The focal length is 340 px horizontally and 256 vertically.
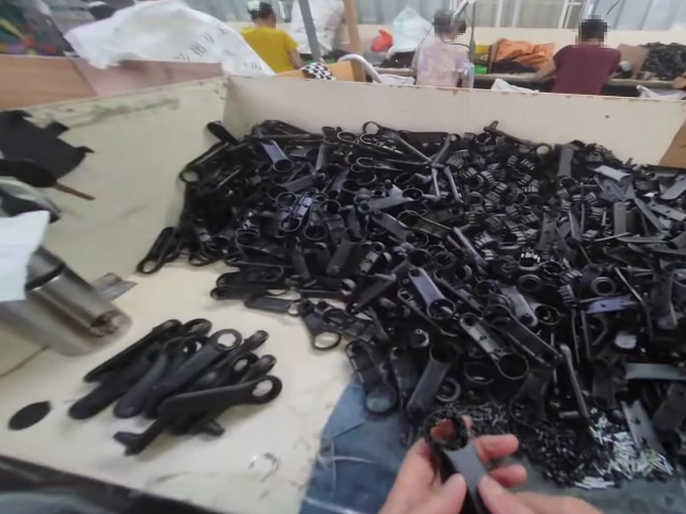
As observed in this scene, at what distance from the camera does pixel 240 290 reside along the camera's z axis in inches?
21.16

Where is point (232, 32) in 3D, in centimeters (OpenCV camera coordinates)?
(-22.0, -60.6, 70.1)

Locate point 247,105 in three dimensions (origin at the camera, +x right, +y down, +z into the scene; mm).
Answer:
(-166, -366, 639)

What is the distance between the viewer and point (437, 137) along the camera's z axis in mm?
516

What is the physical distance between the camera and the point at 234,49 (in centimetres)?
72.6

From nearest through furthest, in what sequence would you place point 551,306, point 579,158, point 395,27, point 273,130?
point 551,306
point 579,158
point 273,130
point 395,27

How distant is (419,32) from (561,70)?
1.117 meters

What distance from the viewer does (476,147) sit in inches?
19.05

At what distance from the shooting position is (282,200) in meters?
0.557

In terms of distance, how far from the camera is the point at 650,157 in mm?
417

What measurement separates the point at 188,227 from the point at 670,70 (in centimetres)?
315.4

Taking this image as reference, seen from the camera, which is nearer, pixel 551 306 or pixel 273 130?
pixel 551 306

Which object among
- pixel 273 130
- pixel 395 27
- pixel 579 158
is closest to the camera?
pixel 579 158

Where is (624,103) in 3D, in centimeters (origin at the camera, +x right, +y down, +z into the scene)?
(40.3, -29.5, 36.8)

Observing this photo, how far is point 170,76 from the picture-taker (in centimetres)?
65.8

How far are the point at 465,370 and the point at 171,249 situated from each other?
1.602 feet

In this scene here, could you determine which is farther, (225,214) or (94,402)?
(225,214)

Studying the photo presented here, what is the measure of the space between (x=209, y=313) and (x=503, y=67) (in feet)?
8.904

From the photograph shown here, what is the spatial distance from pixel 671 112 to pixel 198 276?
782 millimetres

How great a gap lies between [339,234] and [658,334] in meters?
0.414

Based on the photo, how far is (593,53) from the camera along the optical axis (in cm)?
144.1

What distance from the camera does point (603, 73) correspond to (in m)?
1.516

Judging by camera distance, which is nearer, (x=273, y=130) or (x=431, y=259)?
(x=431, y=259)
